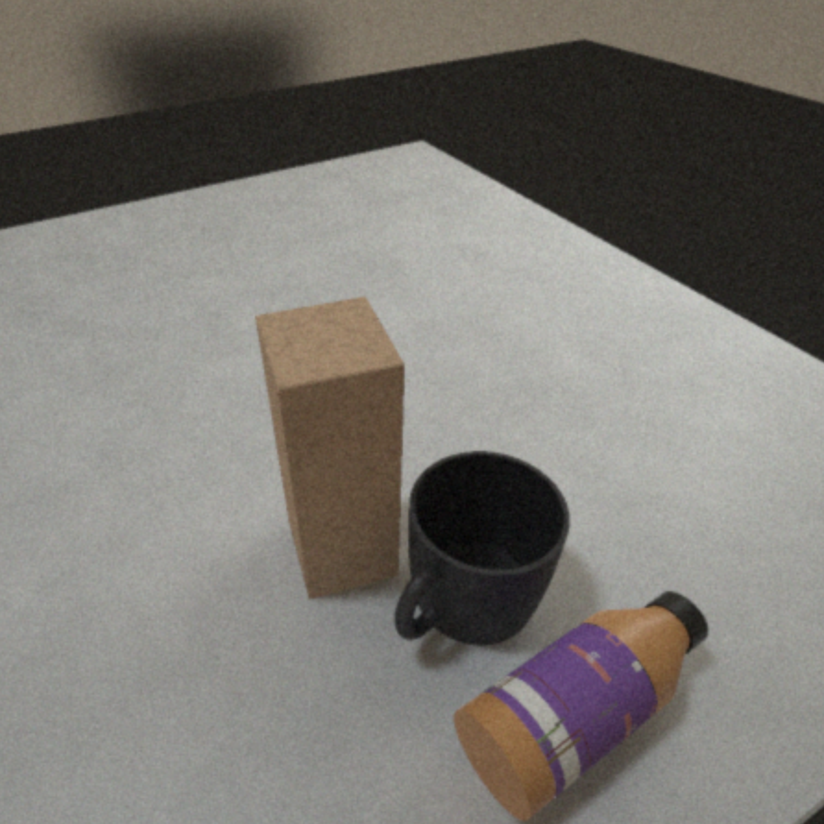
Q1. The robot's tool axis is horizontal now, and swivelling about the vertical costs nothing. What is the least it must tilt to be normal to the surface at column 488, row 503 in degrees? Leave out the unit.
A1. 3

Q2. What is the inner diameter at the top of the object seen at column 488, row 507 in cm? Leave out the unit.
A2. 7.8

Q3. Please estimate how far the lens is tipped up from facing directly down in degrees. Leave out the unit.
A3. 48

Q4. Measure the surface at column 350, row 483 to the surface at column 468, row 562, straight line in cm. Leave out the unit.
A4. 11.9

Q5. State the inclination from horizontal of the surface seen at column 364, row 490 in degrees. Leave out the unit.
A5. 90

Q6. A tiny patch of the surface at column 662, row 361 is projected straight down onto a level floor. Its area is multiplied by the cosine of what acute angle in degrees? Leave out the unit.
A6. 0

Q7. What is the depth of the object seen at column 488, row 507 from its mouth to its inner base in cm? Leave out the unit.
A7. 7.6

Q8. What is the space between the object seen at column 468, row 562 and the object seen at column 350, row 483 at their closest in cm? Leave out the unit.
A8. 0.5

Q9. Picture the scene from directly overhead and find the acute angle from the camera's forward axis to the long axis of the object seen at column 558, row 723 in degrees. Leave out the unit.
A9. 53

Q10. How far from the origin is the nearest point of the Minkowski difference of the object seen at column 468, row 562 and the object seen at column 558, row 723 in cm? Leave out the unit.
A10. 2.0

